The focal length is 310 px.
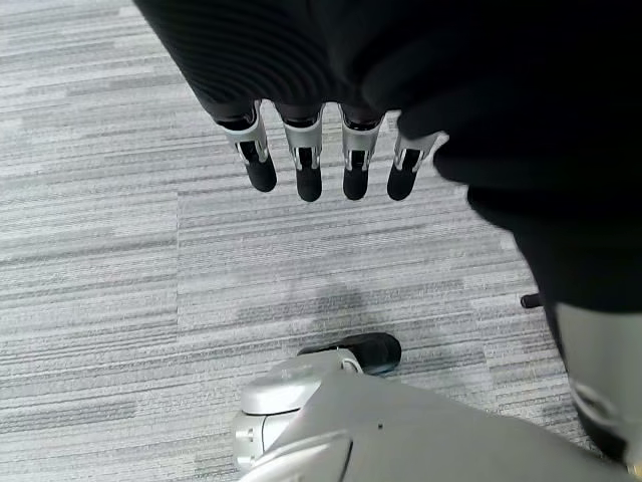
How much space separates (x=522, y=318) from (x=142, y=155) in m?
0.862

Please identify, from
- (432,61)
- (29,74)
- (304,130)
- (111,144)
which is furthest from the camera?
(29,74)

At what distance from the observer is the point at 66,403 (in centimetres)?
55.2

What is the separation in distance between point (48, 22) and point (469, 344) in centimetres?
128.9

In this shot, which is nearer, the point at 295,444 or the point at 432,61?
the point at 432,61

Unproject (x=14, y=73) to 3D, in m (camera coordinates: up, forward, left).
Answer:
(0.457, 0.758, 0.774)

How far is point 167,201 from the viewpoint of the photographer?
0.663 meters

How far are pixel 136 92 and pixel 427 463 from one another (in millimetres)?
921

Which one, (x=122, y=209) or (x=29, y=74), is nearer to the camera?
(x=122, y=209)

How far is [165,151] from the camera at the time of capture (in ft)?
2.291

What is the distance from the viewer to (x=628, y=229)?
0.066m

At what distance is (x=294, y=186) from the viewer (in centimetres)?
67.8

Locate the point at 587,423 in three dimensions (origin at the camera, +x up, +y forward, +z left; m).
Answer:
(-0.057, 0.109, -0.090)

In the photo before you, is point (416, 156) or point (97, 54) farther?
point (97, 54)

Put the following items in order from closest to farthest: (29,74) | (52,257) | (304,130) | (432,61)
1. (432,61)
2. (304,130)
3. (52,257)
4. (29,74)

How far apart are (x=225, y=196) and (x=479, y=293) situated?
0.560 metres

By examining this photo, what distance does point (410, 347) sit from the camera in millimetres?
589

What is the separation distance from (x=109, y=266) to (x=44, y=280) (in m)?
0.126

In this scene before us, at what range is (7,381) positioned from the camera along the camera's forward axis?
56.0cm

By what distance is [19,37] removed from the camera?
79.1 cm

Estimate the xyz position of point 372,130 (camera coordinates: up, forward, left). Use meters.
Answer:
(0.060, 0.146, -0.021)

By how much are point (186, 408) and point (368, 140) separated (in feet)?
1.897

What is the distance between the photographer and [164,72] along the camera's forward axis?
759mm
